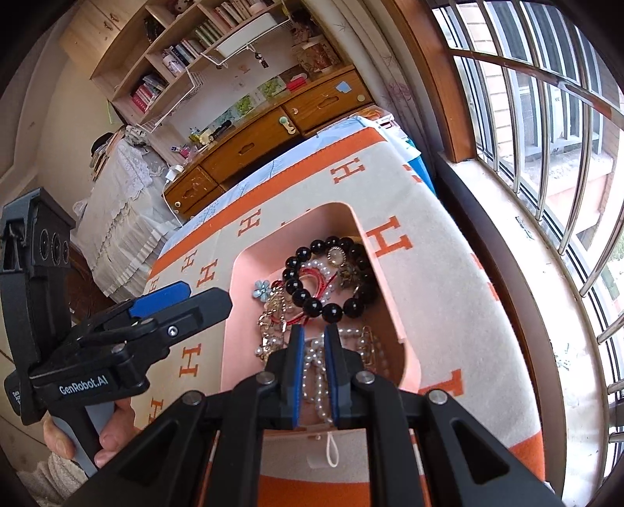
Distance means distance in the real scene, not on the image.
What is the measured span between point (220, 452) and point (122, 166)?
5.494 feet

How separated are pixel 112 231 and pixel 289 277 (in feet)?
5.95

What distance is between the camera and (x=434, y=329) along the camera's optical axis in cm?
14.2

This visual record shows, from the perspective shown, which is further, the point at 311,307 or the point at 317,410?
the point at 311,307

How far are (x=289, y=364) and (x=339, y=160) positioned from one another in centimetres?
32.5

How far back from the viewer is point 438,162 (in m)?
0.84

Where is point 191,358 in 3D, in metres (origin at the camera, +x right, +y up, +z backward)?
(-0.157, -0.116, -0.264)

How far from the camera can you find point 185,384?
242 millimetres

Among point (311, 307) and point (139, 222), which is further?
point (139, 222)

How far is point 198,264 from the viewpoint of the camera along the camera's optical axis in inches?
15.85

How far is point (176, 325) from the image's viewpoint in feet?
0.33

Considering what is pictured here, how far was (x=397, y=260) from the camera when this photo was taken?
190 millimetres

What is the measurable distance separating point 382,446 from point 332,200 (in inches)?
10.76

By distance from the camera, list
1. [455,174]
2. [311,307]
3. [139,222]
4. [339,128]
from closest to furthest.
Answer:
[311,307] < [339,128] < [455,174] < [139,222]

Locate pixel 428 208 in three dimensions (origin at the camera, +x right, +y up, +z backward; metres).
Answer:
(0.108, 0.057, -0.201)

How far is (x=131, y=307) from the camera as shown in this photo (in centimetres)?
15.1

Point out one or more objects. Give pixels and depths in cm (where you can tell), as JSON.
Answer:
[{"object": "white pearl strand", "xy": [317, 371]}, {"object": "pink tray", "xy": [238, 312], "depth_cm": 20.4}, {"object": "black bead bracelet", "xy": [328, 277]}]

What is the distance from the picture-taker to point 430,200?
20.4 cm
